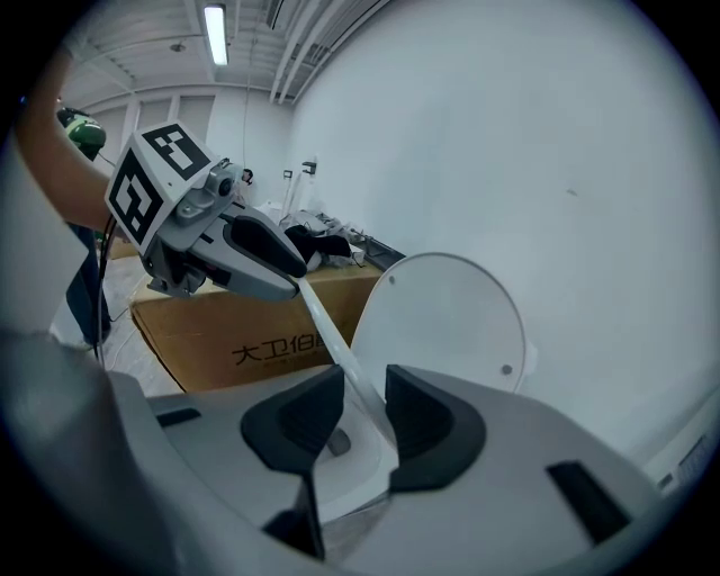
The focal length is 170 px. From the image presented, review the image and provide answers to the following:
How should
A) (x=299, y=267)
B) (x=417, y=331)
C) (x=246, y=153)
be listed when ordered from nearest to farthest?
(x=299, y=267), (x=417, y=331), (x=246, y=153)

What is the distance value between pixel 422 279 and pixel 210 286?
44.6 centimetres

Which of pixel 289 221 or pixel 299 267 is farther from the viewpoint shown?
pixel 289 221

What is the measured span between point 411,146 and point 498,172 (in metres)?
0.364

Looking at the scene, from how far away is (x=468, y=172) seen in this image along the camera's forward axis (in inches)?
15.41

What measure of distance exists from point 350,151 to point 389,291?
0.991 meters

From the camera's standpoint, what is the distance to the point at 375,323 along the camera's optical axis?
0.413 m

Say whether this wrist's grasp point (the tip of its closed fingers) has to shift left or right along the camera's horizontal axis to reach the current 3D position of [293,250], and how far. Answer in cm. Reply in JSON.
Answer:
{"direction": "left", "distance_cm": 7.2}

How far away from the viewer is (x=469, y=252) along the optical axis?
0.427 m

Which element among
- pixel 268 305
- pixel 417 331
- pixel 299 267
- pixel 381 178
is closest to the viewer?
pixel 299 267

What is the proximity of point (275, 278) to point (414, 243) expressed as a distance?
1.767 feet

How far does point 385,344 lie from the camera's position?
15.16 inches

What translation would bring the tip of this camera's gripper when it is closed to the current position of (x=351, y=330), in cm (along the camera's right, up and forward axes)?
(-3.5, -12.1, 51.3)

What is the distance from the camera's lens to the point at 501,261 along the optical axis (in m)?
0.358

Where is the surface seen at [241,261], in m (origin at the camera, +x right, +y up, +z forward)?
(-0.102, 0.019, 0.125)

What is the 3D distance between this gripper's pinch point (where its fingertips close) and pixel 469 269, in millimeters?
231

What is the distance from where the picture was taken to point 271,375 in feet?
1.657

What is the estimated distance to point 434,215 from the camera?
20.01 inches

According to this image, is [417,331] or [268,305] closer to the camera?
[417,331]

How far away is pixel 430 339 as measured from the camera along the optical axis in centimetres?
29.1

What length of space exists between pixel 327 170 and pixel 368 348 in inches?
51.38

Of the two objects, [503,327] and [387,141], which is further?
[387,141]

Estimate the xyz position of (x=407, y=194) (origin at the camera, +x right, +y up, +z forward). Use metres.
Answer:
(0.170, 0.339, 0.587)

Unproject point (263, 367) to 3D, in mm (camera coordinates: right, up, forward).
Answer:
(-322, -273, 474)

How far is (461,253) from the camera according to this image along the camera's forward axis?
44.7cm

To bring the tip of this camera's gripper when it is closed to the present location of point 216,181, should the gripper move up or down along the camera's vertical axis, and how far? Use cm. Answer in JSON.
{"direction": "up", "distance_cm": 14.4}

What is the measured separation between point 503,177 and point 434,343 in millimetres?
447
